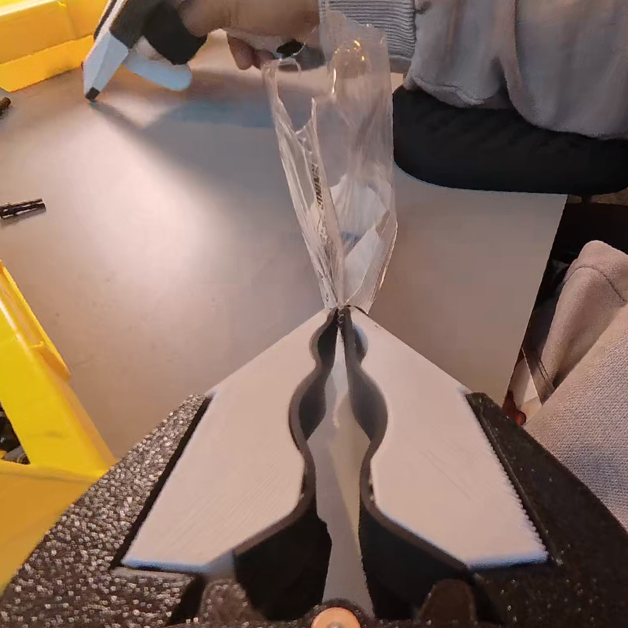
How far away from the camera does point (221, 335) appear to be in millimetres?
225

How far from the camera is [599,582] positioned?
0.055 m

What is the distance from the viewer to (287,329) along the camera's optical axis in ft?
0.748

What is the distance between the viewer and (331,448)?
18.6 cm

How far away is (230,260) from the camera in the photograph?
259mm

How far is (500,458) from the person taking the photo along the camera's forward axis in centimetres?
7.6

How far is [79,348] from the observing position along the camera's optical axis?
0.721 ft

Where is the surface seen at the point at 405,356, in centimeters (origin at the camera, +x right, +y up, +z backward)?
(2.3, -1.2, -10.8)

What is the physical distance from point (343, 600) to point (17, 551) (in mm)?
102

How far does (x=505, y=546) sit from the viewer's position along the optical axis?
0.199 ft

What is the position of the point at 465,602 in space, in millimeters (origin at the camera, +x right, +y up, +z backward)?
(20, -39, -53)

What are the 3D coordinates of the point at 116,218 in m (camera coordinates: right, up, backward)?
(-0.117, 0.054, -0.281)

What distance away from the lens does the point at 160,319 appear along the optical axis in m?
0.231
